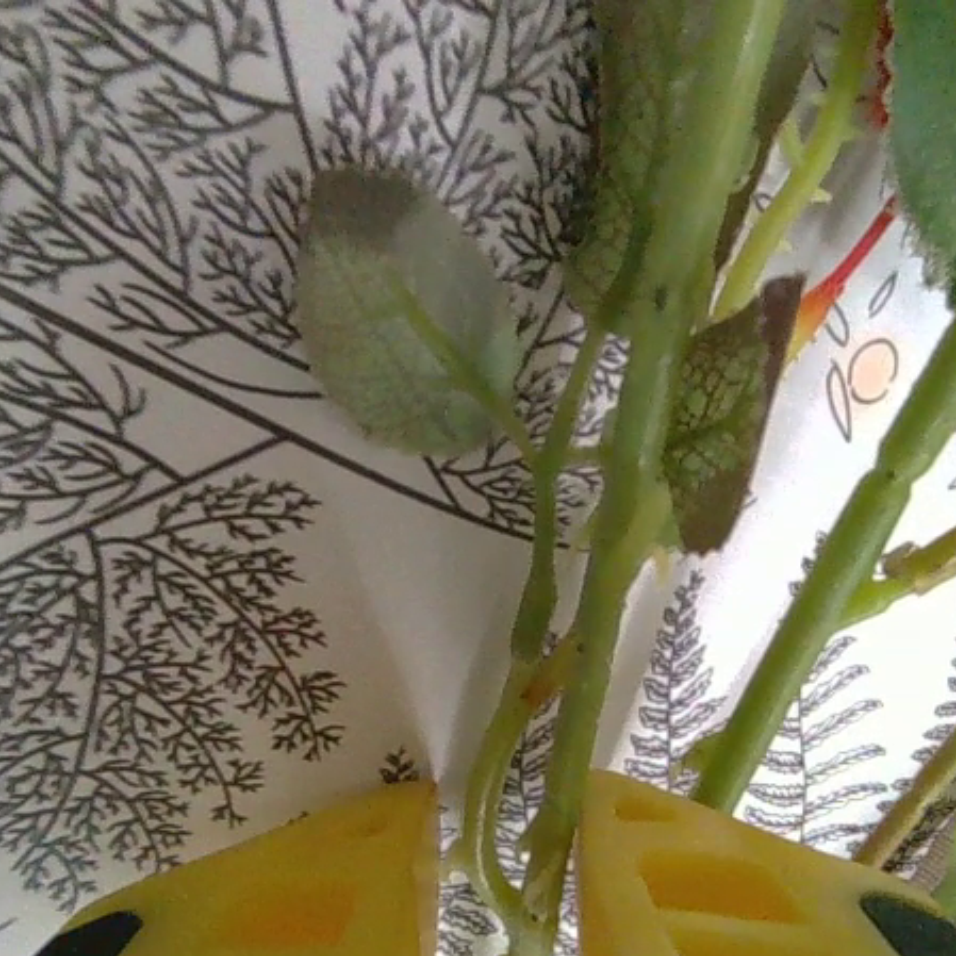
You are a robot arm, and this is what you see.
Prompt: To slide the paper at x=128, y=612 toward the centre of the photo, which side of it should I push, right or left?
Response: Left

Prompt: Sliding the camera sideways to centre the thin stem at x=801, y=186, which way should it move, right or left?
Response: Right

